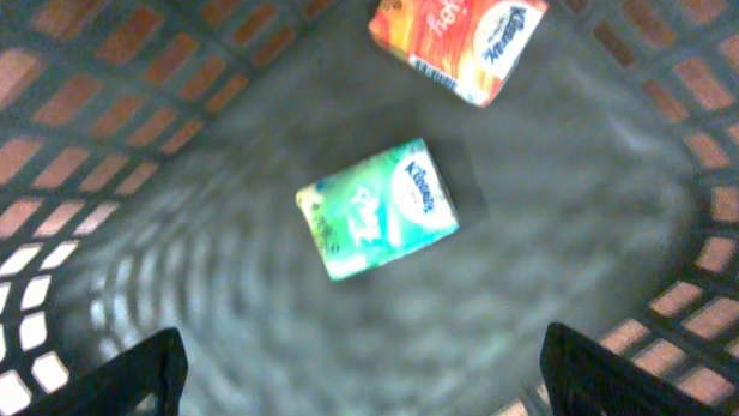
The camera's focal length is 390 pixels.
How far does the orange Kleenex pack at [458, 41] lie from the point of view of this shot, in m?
I'd estimate 0.191 m.
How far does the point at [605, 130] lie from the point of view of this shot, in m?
I'd estimate 0.211 m.
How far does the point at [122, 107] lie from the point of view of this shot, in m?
I'd estimate 0.168 m.
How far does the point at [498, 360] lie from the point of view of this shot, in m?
I'd estimate 0.228 m.
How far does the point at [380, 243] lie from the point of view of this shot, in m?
I'd estimate 0.202 m.
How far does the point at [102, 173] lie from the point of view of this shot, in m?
I'd estimate 0.195 m.
